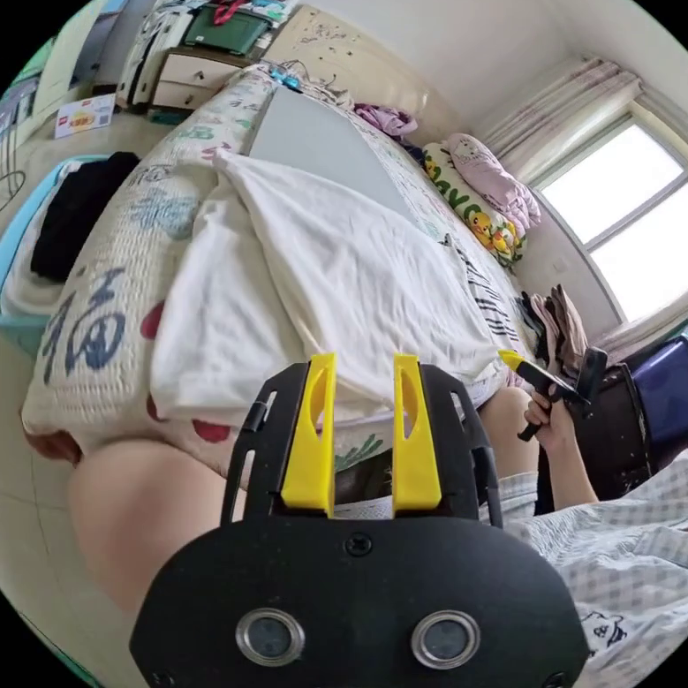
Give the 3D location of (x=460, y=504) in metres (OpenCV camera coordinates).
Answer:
(0.031, 0.044, 0.054)

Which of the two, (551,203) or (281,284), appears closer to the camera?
(281,284)

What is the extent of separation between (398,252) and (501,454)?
423mm

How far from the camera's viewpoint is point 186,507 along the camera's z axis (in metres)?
0.130

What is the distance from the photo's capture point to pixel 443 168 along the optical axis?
55.90 inches

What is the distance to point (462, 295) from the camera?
1.589ft

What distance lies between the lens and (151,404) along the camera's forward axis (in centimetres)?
14.6

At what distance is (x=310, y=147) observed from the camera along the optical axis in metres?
0.505

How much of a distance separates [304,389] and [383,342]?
0.194 m

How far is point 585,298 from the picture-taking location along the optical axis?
3.890 feet

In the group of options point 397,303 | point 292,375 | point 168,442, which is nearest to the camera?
point 292,375

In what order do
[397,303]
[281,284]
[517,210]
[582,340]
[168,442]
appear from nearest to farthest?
1. [168,442]
2. [281,284]
3. [397,303]
4. [582,340]
5. [517,210]

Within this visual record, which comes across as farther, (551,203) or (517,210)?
(551,203)

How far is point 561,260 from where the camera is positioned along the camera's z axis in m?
1.318

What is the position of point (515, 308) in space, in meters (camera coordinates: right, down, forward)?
(0.781, -0.167, 0.959)

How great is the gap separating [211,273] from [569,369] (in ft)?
4.102

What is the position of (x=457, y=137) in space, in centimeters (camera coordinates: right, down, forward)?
(80.3, -155.9, 134.5)

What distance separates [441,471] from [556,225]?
87.37 inches

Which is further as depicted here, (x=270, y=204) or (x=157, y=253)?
(x=270, y=204)

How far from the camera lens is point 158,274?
0.184 meters

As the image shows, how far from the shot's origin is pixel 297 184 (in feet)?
1.089

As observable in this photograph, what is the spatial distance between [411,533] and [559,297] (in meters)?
1.308

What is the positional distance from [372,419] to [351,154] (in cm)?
78.9
